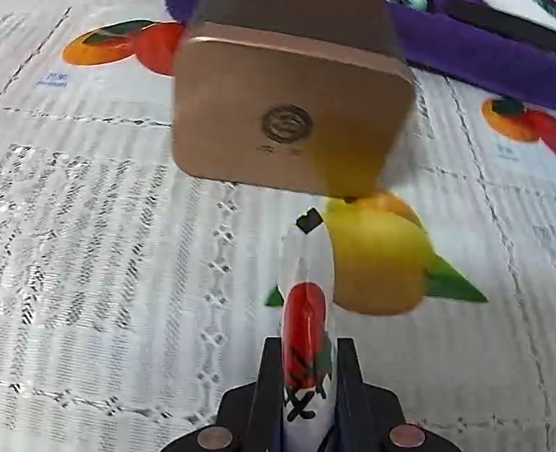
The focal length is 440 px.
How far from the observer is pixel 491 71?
0.816ft

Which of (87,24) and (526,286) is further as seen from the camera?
(87,24)

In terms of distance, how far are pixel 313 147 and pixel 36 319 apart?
0.366 feet

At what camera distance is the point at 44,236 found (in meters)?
0.141

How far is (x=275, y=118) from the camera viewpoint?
0.483ft

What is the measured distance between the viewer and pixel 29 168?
0.158 meters

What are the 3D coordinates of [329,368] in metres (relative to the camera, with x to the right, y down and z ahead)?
(0.012, 0.033, 0.097)

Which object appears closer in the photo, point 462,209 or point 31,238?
point 31,238

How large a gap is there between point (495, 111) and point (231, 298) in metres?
0.205

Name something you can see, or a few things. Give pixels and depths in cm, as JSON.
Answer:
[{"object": "bronze box", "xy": [293, 78], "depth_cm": 13.5}, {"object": "white snack sachet", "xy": [307, 309], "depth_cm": 10.2}, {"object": "fruit-print tablecloth", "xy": [26, 258], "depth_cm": 13.5}]

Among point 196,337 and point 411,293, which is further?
point 411,293

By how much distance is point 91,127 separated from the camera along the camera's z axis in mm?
177

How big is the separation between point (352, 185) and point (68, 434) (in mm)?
135

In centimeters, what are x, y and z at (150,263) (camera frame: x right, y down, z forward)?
(-4.3, 1.2, 14.4)

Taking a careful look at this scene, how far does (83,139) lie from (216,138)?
0.206 ft

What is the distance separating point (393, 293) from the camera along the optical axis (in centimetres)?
15.4

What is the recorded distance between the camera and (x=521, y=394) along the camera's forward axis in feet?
0.447

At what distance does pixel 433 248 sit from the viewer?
6.70 inches
